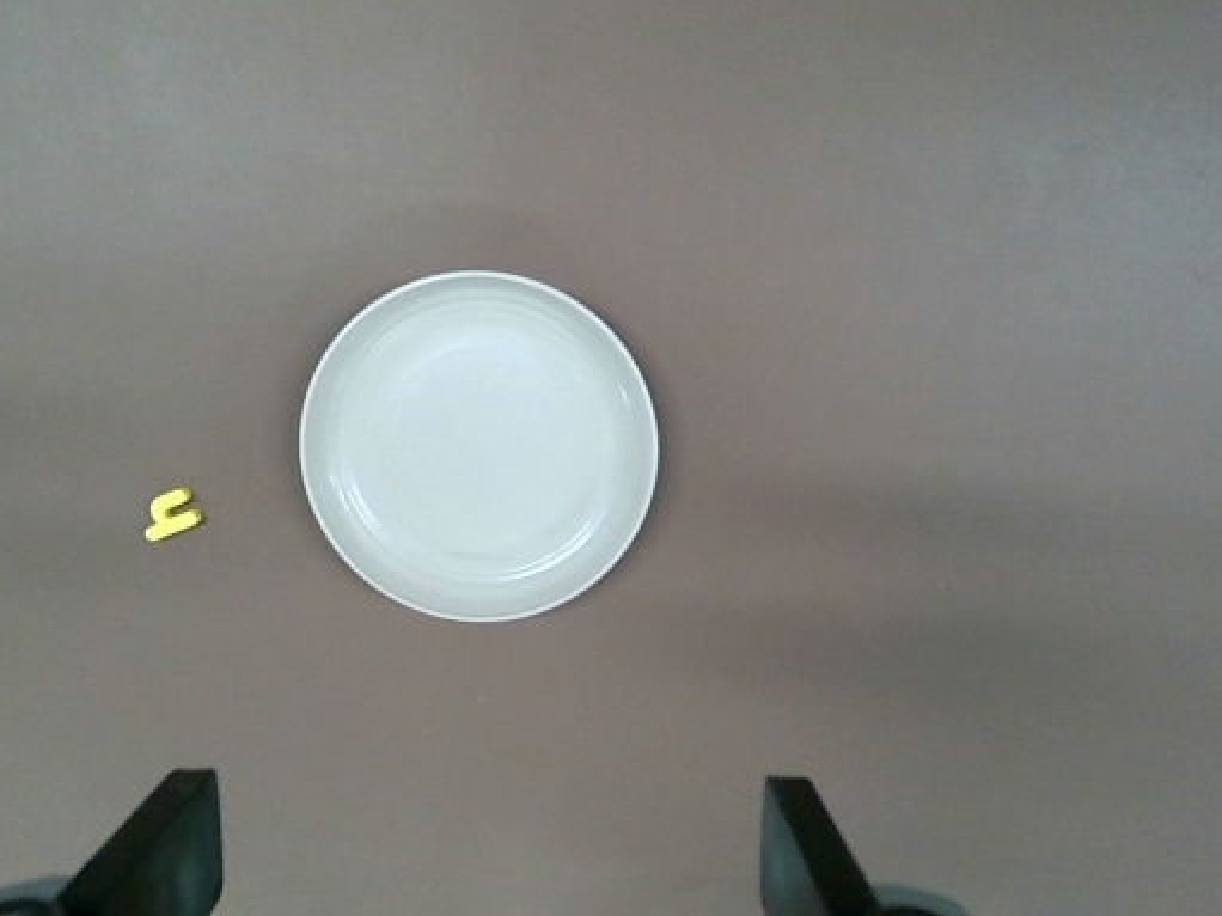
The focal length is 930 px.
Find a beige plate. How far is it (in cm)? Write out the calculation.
Location: (479, 446)
Edges: (299, 427), (658, 467)
Size in the image = sqrt((658 - 299)^2 + (467 - 427)^2) = 361 px
Real size: about 20.0 cm
Distance from the camera = focal length * real size / size in the image = 930 * 20.0 / 361 = 51.5 cm
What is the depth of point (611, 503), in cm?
53.0
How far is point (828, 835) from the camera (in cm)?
12.7
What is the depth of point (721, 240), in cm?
51.1
